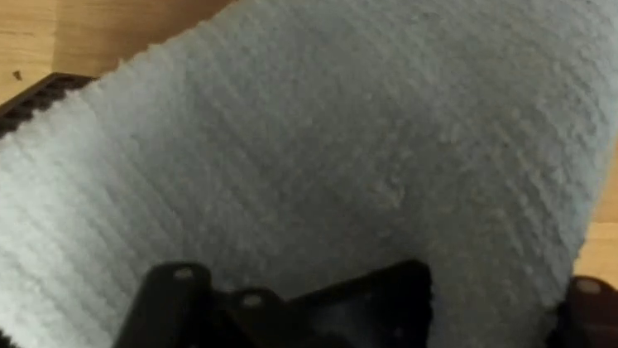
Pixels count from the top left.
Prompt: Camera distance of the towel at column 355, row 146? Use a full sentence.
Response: Measured from the camera, the towel at column 355, row 146 is 14.3 cm away.

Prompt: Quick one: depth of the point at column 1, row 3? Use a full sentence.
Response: Judging by eye, the point at column 1, row 3 is 26.2 cm from the camera.

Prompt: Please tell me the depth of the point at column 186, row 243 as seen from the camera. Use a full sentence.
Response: Judging by eye, the point at column 186, row 243 is 14.3 cm from the camera.

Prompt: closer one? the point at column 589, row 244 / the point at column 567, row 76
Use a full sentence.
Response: Of the point at column 589, row 244 and the point at column 567, row 76, the camera is closer to the point at column 567, row 76.

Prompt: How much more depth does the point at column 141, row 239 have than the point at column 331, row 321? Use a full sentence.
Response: Subtracting the depth of the point at column 331, row 321 from that of the point at column 141, row 239 gives 2.5 cm.

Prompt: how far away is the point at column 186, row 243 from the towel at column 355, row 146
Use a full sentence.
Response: The distance of the towel at column 355, row 146 from the point at column 186, row 243 is about 4.6 cm.

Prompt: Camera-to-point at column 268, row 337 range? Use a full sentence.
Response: The image puts the point at column 268, row 337 at a depth of 10.5 cm.

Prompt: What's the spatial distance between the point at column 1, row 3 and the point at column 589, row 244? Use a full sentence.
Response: Going straight from the point at column 1, row 3 to the point at column 589, row 244 covers 32.7 cm.

